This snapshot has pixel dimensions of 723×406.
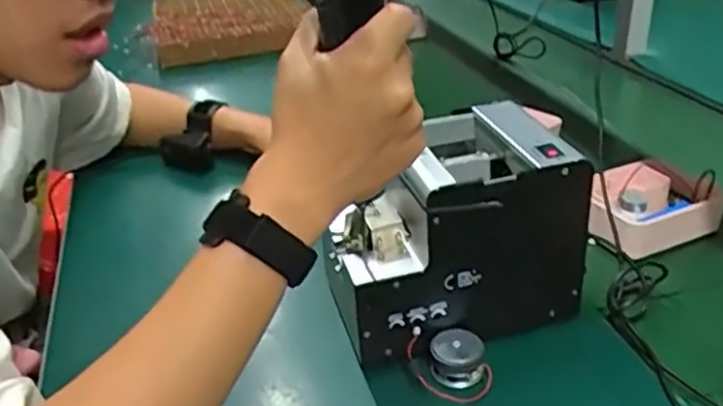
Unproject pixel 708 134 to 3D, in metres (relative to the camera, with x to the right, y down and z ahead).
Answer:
(0.612, -0.120, 1.238)

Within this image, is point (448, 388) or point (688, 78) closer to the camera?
point (448, 388)

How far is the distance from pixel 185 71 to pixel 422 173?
32.86 inches

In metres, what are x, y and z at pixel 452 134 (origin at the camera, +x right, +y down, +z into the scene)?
(0.077, -0.057, 0.587)

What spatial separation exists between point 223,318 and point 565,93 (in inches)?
34.83

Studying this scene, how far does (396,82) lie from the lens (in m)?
0.389

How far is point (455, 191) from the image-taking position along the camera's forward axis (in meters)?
0.475

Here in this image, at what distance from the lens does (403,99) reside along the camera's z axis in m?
0.390

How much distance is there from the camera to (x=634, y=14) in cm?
111.5

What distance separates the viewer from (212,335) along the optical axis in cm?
37.6

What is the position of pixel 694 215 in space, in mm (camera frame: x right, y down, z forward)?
(315, 11, 662)

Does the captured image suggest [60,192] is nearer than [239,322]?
No

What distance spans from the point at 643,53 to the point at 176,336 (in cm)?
101.9

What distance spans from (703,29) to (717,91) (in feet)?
0.386

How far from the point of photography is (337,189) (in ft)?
1.337

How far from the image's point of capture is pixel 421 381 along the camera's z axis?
499 millimetres

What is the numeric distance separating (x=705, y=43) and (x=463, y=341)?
894 mm

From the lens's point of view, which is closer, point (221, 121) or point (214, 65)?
point (221, 121)

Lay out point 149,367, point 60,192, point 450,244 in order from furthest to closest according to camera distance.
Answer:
point 60,192, point 450,244, point 149,367

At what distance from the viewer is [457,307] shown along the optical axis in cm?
52.1

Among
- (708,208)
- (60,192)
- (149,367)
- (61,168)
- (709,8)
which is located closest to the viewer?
(149,367)

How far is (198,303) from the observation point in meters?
0.375

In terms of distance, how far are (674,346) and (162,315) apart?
1.463 feet
